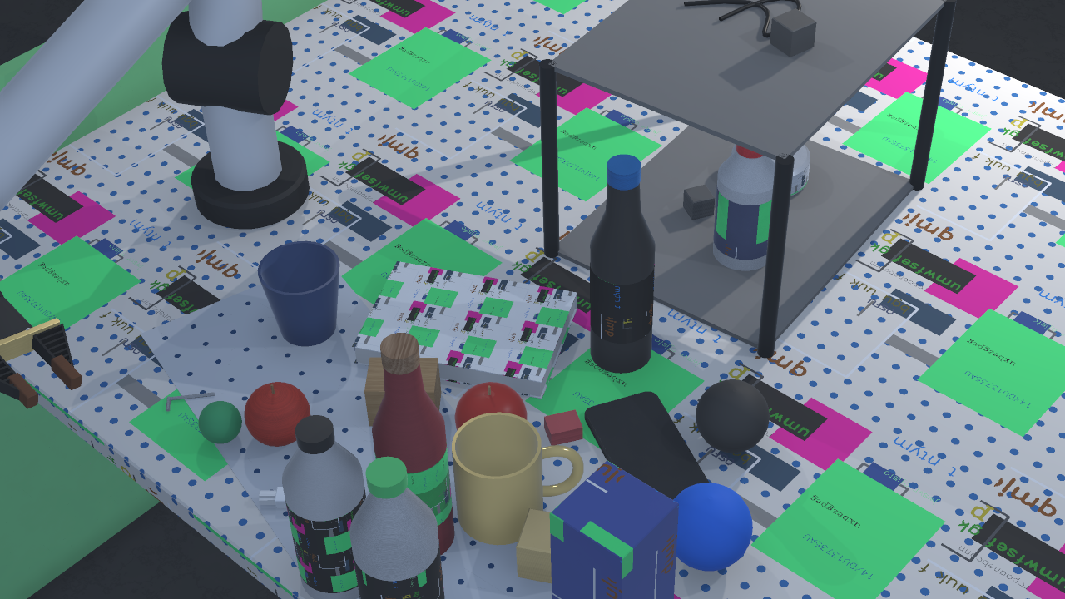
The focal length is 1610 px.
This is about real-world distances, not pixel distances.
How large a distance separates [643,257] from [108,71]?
1.761 ft

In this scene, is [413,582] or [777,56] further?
[777,56]

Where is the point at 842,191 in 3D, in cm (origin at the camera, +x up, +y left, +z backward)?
(11.7, -33.6, -174.7)

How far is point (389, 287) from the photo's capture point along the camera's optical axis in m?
1.624

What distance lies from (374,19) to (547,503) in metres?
0.828

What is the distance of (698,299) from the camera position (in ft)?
5.333

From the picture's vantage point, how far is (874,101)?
1878 mm

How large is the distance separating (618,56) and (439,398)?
0.369 meters

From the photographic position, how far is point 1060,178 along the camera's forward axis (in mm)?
1763

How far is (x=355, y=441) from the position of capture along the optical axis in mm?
1501

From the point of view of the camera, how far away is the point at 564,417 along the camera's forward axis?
58.89 inches

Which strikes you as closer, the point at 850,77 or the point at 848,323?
the point at 850,77

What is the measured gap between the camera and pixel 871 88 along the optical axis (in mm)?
1897

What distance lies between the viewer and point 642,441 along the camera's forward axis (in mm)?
1481

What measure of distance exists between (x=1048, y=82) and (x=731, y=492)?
1867 millimetres

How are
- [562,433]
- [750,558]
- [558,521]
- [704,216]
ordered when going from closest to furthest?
[558,521] → [750,558] → [562,433] → [704,216]

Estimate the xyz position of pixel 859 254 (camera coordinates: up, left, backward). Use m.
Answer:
(0.047, -0.340, -1.679)
